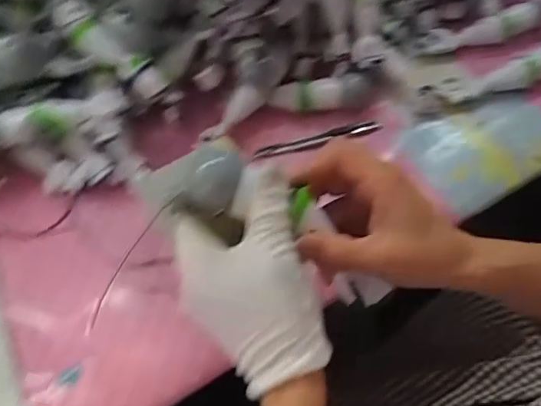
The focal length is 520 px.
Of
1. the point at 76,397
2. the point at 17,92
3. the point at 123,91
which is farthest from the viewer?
the point at 17,92

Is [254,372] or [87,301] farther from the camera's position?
[87,301]

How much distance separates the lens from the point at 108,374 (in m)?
0.40

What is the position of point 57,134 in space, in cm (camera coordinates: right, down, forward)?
(-19.5, -6.3, 48.6)

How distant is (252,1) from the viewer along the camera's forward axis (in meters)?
0.50

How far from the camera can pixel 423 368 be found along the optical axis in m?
0.59

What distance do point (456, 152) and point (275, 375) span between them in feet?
1.12

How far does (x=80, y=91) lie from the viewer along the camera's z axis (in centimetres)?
52.5

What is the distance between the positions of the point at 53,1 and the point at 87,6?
40 mm

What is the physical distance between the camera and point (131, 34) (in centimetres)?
49.1

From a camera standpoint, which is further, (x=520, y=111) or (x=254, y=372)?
(x=520, y=111)

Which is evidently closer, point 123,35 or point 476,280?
point 476,280

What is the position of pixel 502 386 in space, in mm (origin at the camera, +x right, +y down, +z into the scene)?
(241, 191, 538)

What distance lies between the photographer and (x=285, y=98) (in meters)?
0.52

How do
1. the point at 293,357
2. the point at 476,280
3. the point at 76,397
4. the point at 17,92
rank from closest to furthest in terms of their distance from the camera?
1. the point at 293,357
2. the point at 476,280
3. the point at 76,397
4. the point at 17,92

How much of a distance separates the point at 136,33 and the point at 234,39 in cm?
9.2

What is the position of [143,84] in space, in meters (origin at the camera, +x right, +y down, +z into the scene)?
(-0.115, -0.106, 0.474)

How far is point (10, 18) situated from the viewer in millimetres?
531

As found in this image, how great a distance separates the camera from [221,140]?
0.47 meters

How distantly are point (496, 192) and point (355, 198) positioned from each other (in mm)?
205

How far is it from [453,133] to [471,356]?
25.1 cm

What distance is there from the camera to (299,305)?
0.915ft

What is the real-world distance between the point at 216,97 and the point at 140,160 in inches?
3.92
